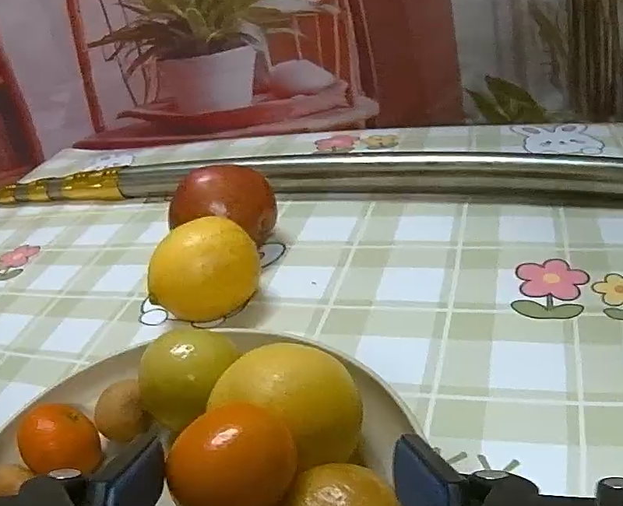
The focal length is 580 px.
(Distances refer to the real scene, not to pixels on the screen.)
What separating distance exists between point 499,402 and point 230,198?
0.683ft

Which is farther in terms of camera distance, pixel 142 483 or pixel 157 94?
pixel 157 94

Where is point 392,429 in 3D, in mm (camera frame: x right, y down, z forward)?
(31, 67, 216)

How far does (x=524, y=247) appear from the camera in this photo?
34.7cm

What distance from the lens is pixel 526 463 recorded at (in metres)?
0.214

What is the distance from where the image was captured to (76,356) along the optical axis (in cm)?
33.4

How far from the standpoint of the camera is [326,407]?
17.5 cm

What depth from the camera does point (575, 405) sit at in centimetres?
23.3

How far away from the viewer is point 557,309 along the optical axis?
29.1 centimetres

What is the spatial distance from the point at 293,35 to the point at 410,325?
550mm

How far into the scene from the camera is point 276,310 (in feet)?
1.099

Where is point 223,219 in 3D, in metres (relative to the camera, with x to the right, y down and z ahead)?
(-0.051, -0.020, 0.337)

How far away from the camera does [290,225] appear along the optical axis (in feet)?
1.388

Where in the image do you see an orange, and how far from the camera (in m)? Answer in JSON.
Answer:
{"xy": [230, 465], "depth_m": 0.128}

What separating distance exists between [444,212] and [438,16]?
0.402 m

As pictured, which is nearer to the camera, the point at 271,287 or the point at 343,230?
the point at 271,287

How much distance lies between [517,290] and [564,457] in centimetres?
11.7

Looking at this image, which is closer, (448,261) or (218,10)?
(448,261)
